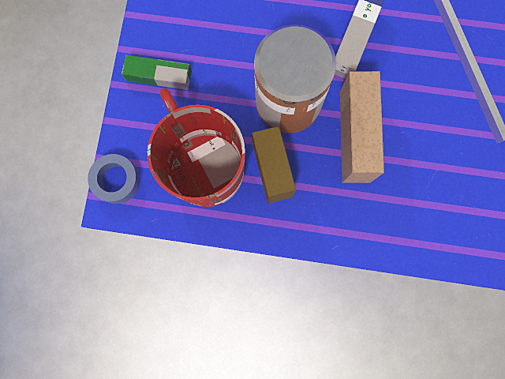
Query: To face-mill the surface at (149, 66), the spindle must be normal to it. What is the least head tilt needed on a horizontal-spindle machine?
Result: ~90°
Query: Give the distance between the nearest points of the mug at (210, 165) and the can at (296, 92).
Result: ~4 cm
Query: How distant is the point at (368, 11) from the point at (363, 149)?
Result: ~17 cm
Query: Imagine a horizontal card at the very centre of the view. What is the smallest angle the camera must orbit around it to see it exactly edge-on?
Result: ~81°
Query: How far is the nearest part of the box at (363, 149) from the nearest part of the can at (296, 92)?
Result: ~2 cm
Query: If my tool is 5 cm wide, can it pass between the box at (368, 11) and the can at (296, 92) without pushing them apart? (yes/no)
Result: no
